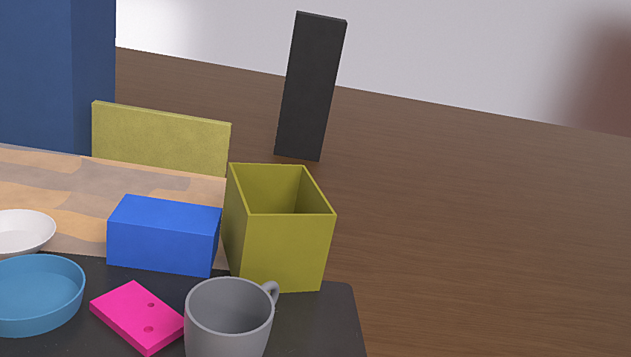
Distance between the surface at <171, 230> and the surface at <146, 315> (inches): 4.1 in
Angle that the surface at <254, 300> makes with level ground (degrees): 88°
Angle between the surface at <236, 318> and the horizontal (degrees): 82°
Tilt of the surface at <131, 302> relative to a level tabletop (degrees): 0°
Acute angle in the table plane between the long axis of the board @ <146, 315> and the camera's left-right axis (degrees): 35°
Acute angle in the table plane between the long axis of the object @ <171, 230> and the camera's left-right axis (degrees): 1°
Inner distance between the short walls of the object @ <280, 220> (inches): 5.1 in
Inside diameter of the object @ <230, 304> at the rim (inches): 3.1 in
